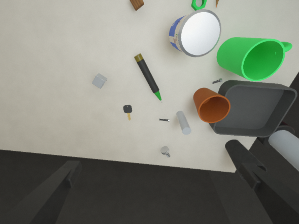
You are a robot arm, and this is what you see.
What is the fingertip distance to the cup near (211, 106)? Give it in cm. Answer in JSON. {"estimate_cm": 33.9}
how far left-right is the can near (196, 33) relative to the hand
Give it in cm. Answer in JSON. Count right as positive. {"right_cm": 6.6}
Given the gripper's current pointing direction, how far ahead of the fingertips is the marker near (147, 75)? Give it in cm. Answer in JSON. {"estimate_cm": 29.1}
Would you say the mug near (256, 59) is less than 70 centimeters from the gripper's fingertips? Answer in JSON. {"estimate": true}
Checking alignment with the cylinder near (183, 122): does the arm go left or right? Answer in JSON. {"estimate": "right"}
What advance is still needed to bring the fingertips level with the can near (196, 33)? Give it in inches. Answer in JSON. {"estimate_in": 7.2}
